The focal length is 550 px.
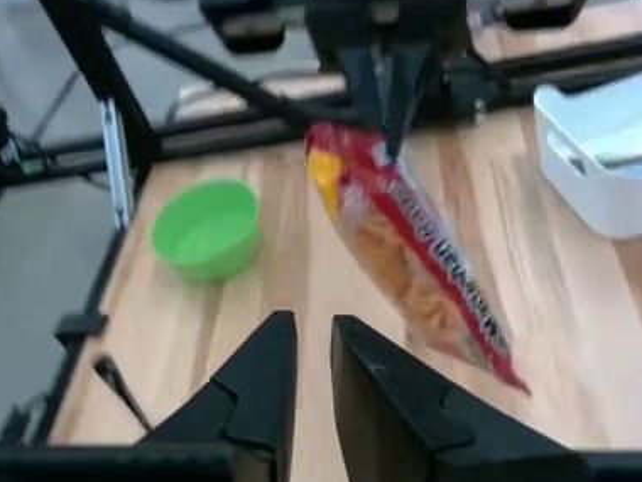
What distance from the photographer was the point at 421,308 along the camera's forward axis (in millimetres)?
262

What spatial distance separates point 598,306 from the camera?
452 millimetres

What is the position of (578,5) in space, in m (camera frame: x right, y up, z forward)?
(0.120, 0.110, 0.270)

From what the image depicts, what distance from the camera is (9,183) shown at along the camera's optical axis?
762mm

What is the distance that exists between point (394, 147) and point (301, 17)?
0.284ft

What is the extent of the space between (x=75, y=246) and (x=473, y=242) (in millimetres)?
1810

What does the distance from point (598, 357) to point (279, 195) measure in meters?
0.35

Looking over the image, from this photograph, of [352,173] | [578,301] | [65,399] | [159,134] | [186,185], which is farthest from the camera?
[159,134]

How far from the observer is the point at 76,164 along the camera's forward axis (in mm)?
746

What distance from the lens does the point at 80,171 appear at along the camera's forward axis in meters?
0.75

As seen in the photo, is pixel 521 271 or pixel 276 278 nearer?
pixel 521 271

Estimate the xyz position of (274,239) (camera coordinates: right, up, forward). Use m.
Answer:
(-0.051, 0.002, 0.581)

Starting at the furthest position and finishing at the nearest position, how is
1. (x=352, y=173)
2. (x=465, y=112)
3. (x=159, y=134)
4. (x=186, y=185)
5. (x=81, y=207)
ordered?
(x=81, y=207)
(x=159, y=134)
(x=186, y=185)
(x=465, y=112)
(x=352, y=173)

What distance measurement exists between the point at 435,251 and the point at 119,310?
16.31 inches

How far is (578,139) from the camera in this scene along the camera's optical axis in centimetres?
55.0

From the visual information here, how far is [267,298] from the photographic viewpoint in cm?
53.0

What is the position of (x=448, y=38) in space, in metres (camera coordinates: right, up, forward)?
(0.059, 0.095, 0.264)

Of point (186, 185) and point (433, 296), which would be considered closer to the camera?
point (433, 296)

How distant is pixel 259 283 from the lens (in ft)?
1.79

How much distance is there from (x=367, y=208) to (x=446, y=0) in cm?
9.7

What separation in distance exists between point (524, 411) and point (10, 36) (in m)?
4.28

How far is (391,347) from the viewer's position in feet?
0.29

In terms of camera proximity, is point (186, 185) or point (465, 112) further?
point (186, 185)
